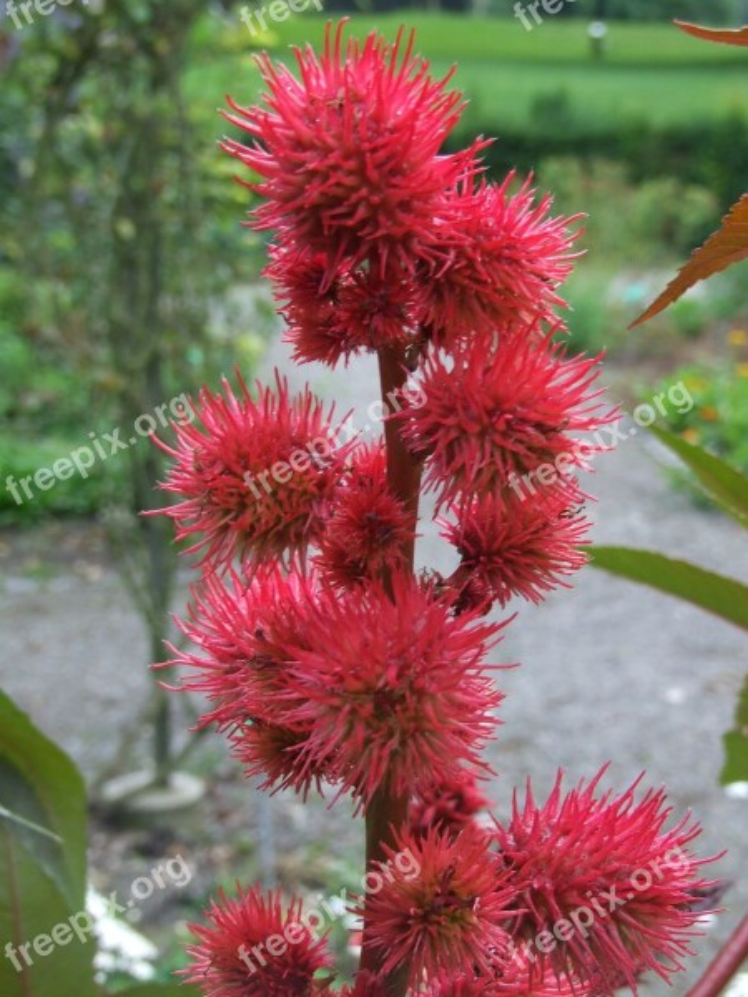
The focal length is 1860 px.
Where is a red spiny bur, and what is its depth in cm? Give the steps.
Position in the image: (351, 150)
Edge pixels: (341, 24), (361, 260)
Apparent size = √((361 − 341)² + (260 − 24)²) = 237 px
True size ≈ 3.0 cm
Distance = focal length × true size ÷ apparent size = 1860 × 3.0 ÷ 237 = 23.5 cm
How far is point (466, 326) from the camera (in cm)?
24.6
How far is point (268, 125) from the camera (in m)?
0.238
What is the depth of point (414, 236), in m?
0.237
